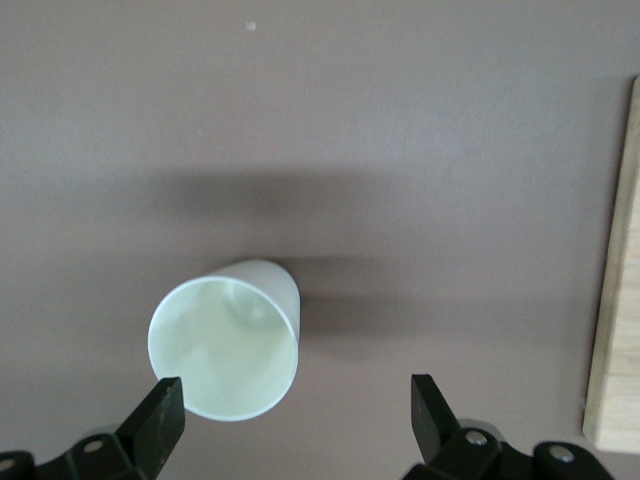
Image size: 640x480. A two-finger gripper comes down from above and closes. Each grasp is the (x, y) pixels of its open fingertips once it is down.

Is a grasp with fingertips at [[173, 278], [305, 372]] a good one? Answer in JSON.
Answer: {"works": true}

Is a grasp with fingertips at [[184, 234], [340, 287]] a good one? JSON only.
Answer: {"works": false, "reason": "slips"}

